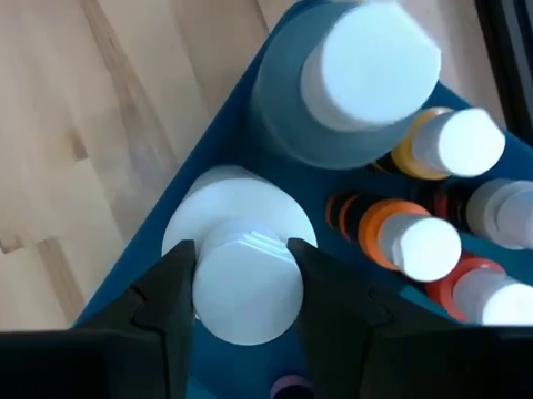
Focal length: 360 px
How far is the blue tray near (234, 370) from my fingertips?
~7.7 in
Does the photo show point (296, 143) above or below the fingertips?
above
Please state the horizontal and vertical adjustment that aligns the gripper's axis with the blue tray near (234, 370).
right: 0.2 in, then down: 6.3 in
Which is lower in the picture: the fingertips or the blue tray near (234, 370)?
the blue tray near (234, 370)
